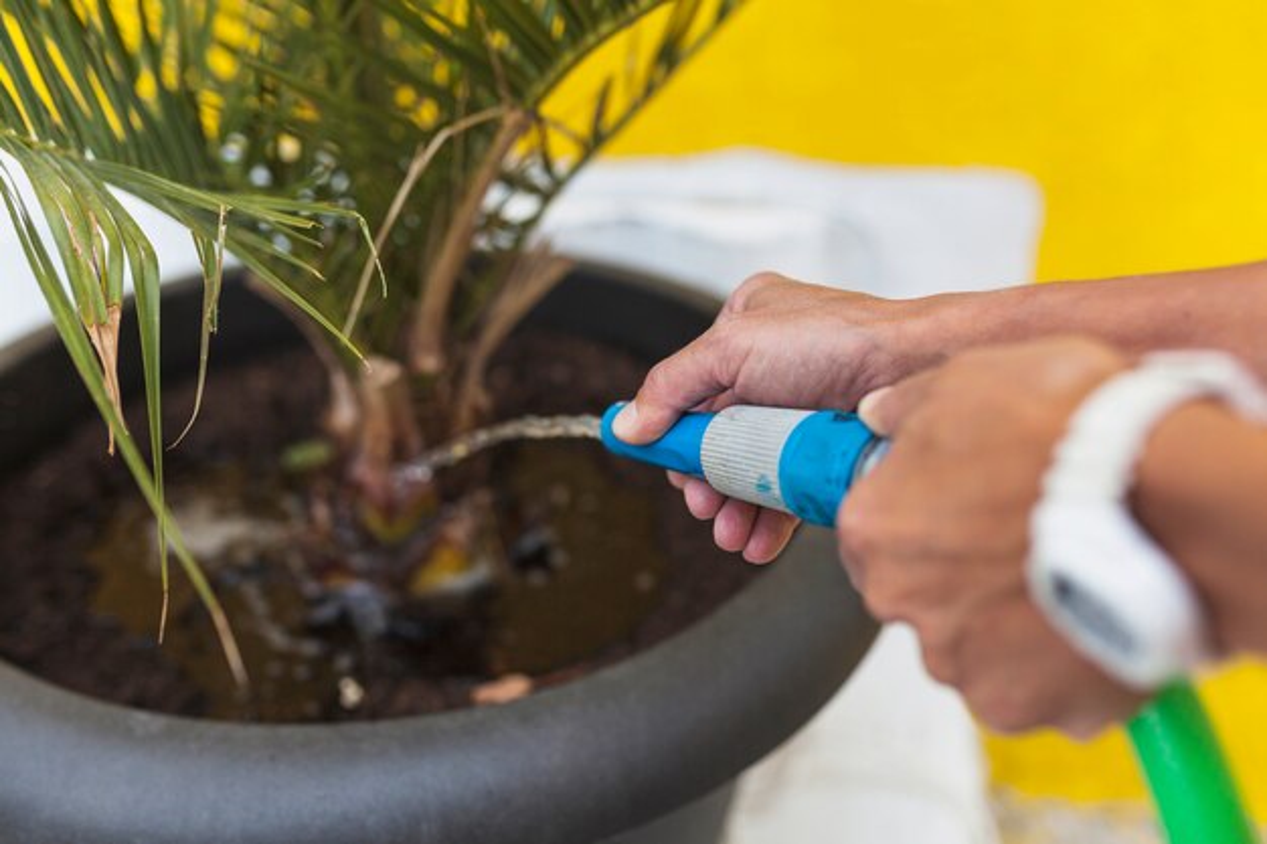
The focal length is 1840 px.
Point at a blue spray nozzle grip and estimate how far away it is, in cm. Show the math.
Pixel: (764, 454)
Edge pixels: (604, 438), (873, 462)
Span in the image = sqrt((873 - 604)^2 + (462 - 438)^2) = 270 px
Real span: about 11.0 cm
Distance from the camera = focal length * real span / span in the image = 1840 * 11.0 / 270 = 75.0 cm
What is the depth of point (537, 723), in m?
0.856
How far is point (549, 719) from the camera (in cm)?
85.8
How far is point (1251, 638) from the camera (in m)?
0.586
